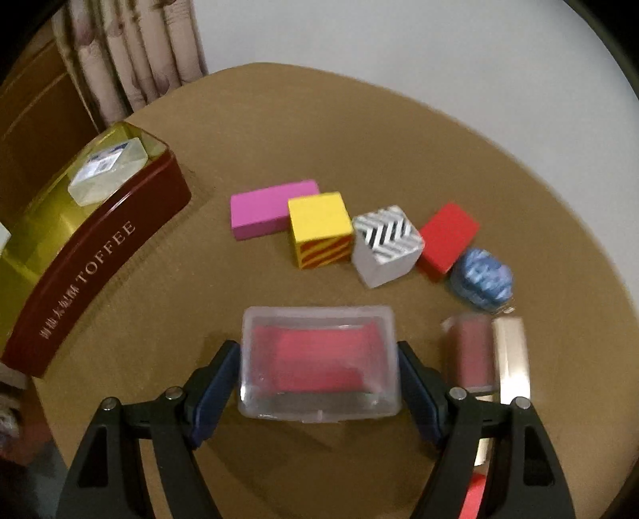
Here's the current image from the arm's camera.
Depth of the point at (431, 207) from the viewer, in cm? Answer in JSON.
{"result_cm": 15.7}
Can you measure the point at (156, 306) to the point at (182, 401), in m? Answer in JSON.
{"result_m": 0.080}
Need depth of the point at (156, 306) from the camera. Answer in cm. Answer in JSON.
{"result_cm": 12.5}
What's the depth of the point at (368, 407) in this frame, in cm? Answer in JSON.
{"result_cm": 8.4}
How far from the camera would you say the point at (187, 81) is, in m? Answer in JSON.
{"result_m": 0.556}
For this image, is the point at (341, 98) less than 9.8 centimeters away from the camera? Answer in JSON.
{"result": false}
